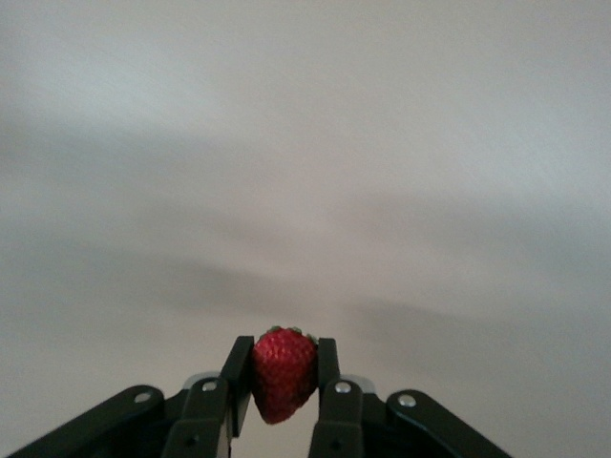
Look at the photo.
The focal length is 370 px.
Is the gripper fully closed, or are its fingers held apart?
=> The gripper is partly closed, with its fingers held apart by the object between them.
which is nearer, the spot at [82, 400] or the spot at [28, 23]
=> Comparing the spot at [82, 400] and the spot at [28, 23], the smaller distance from the camera belongs to the spot at [28, 23].
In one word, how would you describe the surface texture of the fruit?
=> Seeded
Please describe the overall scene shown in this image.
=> A black two-fingered gripper holds a red strawberry between its fingertips at the bottom of the view. Behind it is a plain, greyish surface with soft shadows and lighter patches.
What distance is the spot at [538, 423] from the camera at? Use cm. No need to be exact.
=> From where the picture was taken, the spot at [538, 423] is about 25 cm away.
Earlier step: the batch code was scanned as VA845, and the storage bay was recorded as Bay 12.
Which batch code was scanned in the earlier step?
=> Batch code VA845
